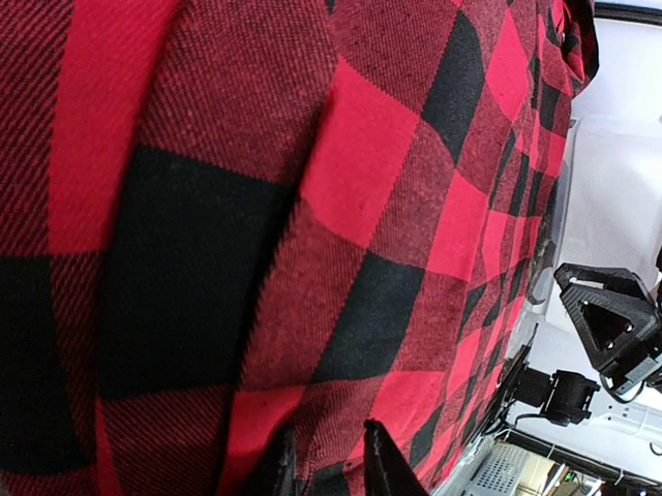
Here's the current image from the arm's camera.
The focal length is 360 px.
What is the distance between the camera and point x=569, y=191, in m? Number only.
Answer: 0.374
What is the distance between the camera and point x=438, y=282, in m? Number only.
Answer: 0.122
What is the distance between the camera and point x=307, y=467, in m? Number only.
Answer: 0.097
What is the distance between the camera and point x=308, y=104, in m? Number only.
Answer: 0.061
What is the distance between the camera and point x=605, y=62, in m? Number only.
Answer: 0.508
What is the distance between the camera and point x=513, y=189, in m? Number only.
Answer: 0.196
